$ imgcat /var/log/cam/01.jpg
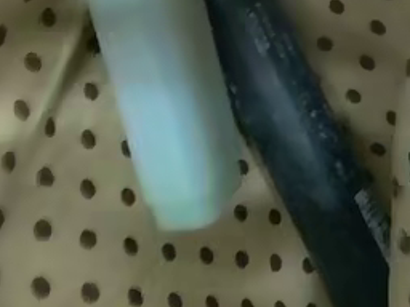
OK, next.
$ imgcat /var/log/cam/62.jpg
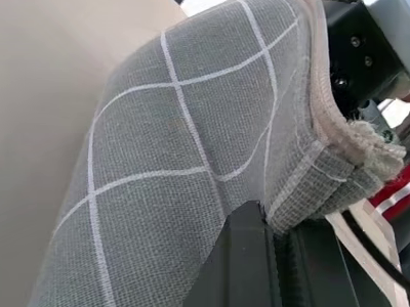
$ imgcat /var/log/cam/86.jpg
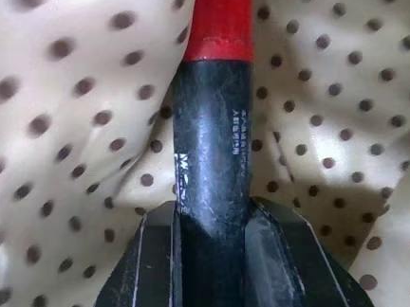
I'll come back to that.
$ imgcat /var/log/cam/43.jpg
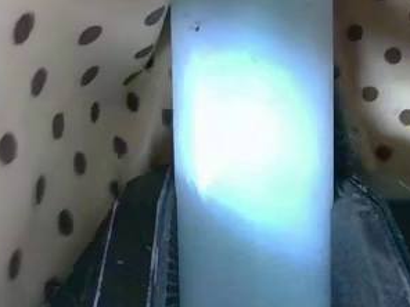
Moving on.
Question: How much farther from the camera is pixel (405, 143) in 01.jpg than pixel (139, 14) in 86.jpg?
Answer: 0.035m

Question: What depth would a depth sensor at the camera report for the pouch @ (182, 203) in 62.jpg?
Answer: 0.112m

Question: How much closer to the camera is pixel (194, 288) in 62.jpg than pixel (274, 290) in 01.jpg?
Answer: 0.055m

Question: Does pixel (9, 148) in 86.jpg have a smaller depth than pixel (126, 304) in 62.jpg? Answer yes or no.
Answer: Yes

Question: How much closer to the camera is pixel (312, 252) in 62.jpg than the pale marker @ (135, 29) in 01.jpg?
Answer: 0.047m

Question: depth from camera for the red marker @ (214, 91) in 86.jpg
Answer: 0.085m

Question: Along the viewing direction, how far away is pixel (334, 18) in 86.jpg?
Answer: 0.122m

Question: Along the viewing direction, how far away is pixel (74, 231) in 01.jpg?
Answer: 0.114m

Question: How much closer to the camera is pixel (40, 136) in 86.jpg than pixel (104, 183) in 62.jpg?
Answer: 0.045m

